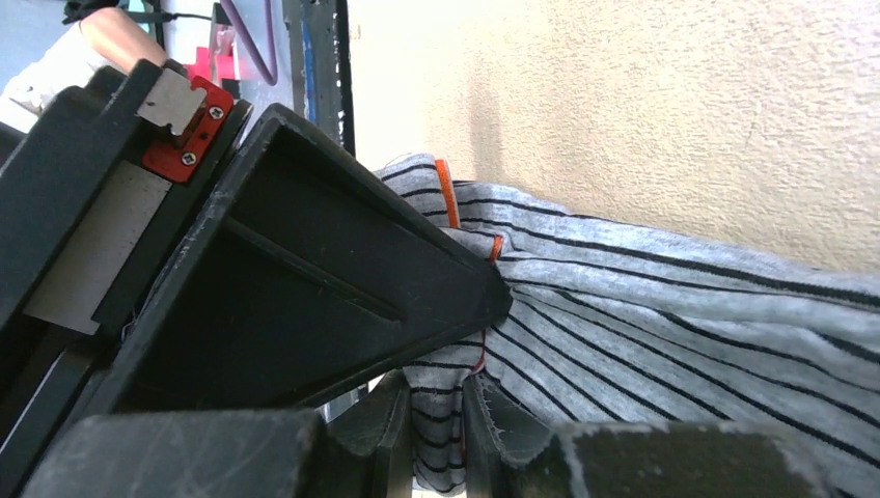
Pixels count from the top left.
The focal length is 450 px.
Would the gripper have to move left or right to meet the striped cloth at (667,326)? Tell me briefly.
Right, I think.

